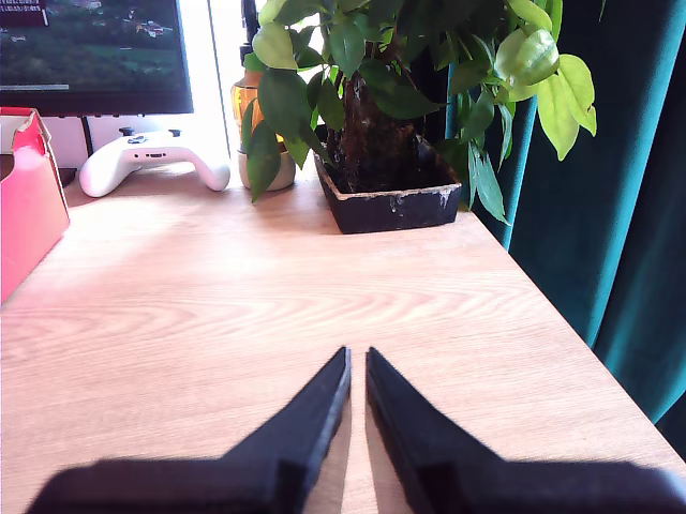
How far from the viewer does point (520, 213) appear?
68.4cm

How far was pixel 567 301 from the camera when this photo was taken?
2.269 ft

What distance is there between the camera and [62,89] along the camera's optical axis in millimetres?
401

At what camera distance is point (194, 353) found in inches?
12.61

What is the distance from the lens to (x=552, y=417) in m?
0.277

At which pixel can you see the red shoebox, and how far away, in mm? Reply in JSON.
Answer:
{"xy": [26, 202], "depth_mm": 388}

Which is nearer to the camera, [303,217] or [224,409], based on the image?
[224,409]

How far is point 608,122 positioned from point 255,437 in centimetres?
59.7

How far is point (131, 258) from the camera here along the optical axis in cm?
42.3

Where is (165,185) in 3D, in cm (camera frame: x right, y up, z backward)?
(-21.1, 8.2, -56.0)

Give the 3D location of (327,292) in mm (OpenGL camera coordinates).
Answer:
(-17, -28, -377)

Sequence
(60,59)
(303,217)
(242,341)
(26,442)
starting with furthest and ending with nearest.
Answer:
(303,217) > (60,59) > (242,341) > (26,442)

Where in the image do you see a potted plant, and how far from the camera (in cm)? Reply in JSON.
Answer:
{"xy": [374, 130], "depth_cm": 48.8}

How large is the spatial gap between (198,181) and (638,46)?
1.631 ft

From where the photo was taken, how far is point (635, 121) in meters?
0.539

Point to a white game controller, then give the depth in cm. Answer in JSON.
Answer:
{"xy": [150, 162], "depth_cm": 54.6}

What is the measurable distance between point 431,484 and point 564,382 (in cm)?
26.7

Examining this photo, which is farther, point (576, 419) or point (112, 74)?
point (112, 74)

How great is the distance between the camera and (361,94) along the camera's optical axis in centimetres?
46.9

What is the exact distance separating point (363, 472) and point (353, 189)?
0.992ft
